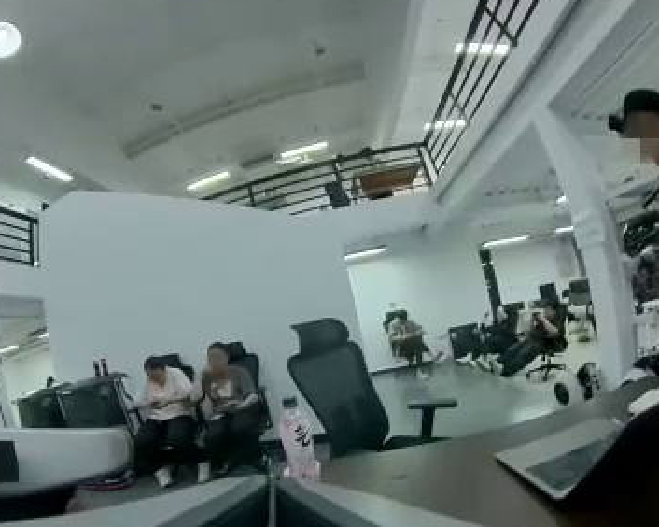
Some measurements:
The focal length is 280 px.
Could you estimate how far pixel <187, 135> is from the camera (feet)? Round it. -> 19 ft
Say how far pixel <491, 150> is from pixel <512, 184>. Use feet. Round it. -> 5 ft
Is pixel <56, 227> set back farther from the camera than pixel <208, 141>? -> no
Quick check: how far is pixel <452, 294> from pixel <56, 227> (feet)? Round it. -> 20 ft
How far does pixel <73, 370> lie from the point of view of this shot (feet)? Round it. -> 8 ft
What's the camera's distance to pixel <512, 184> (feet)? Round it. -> 13 ft
